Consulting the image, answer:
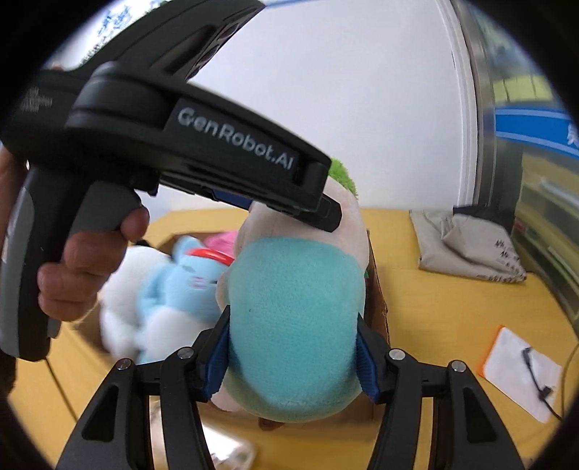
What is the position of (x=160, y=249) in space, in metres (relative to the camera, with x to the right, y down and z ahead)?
(-0.291, 0.000, 0.436)

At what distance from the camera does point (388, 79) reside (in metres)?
0.525

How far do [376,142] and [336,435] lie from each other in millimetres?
776

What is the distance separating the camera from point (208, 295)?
0.694 feet

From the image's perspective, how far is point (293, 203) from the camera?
0.071 m

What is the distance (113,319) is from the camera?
23.6 centimetres

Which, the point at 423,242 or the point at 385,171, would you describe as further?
the point at 385,171

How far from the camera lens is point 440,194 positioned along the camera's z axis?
2.194 feet

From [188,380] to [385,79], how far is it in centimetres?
84.6

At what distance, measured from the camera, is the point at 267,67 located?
0.593 meters

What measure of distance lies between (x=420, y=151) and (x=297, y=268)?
77.1 centimetres

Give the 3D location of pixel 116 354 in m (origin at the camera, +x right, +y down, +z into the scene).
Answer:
(-0.251, 0.151, 0.219)

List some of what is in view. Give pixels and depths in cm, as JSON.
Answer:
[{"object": "light blue plush", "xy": [181, 286], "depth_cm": 21.2}]

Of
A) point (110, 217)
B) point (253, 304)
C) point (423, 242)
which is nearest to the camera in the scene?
point (110, 217)

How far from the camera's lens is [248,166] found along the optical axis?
5.4 cm

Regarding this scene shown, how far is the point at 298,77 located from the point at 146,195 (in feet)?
3.135

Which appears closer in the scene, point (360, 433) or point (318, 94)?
point (360, 433)

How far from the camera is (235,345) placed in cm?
8.8
